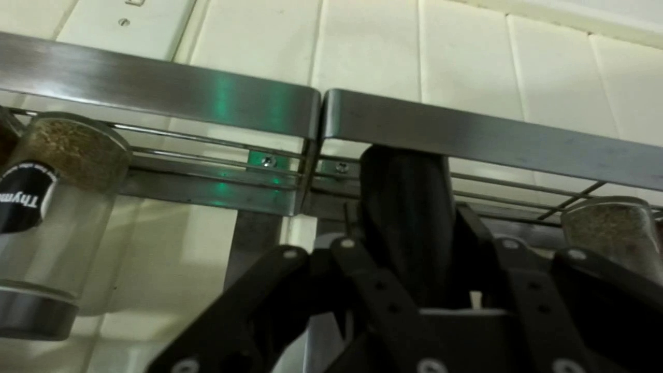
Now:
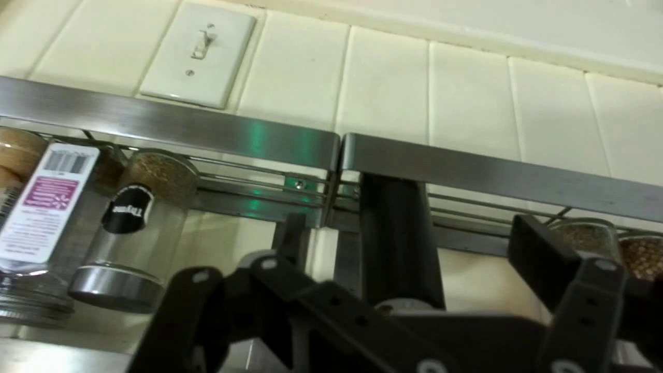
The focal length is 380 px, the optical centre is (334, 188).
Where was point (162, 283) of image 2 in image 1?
[79, 300]
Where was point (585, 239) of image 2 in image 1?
[619, 222]
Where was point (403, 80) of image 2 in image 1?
[390, 37]
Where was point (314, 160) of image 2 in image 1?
[289, 126]
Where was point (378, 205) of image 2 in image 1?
[375, 186]
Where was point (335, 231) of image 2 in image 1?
[313, 219]
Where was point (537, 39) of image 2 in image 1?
out of view
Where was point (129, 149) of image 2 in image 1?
[27, 114]
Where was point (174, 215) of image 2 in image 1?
[96, 205]
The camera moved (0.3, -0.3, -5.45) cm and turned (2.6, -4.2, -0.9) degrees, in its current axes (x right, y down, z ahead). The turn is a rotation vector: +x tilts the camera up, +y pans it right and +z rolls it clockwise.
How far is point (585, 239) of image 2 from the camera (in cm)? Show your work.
In image 1: (619, 222)
Lens distortion: small
Corrected for the turn = (619, 222) rotated by (-2.6, 4.2, 0.9) degrees = (666, 247)
Parallax in x = 666 − 585 = 81 px
Pixels from centre = 666 − 334 = 332 px
Depth = (focal length × move right − pixels from centre × move ahead) / parallax = (380 × 0.3 − 332 × (-5.45)) / 81 = (114 − (-1809.4)) / 81 = 1923.4 / 81 = 23.7 cm
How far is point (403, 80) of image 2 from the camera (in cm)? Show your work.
In image 1: (390, 37)
Lens distortion: small
Corrected for the turn = (390, 37) rotated by (-2.6, 4.2, 0.9) degrees = (420, 56)
Parallax in y = 56 − 80 = -24 px
Pixels from centre = 56 − 188 = -132 px
Depth = (focal length × move down − pixels from centre × move ahead) / parallax = (380 × (-0.3) − (-132) × (-5.45)) / (-24) = (-114 − 719.4) / (-24) = -833.4 / (-24) = 34.7 cm
